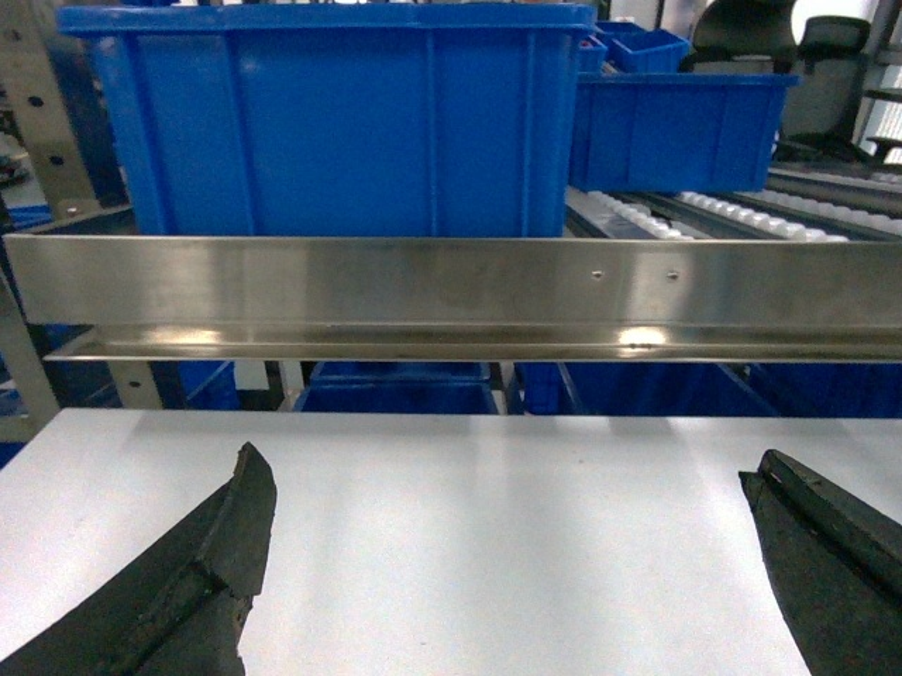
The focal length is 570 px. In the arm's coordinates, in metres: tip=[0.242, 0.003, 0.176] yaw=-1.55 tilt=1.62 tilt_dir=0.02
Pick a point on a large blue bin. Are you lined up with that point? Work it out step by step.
Large blue bin: at (340, 119)
Spot straight below the gripper: below the picture
Gap right in the picture: about -0.096 m
Gap up in the picture: about 0.347 m
Picture right, in the arm's axes = (cos(yaw), sin(yaw)) = (cos(-1.55), sin(-1.55)) = (0.021, -1.000)
Picture up, in the arm's axes = (-sin(yaw), cos(yaw)) = (1.000, 0.021)
Move = gap right * picture right + gap up * picture up = -0.096 * (0.021, -1.000) + 0.347 * (1.000, 0.021) = (0.345, 0.103) m
Goal = tip + move = (0.242, 0.003) + (0.345, 0.103) = (0.587, 0.106) m
Distance to move = sqrt(0.345^2 + 0.103^2) = 0.360 m
Lined up (within 0.02 m)? 0.360 >= 0.02, so no
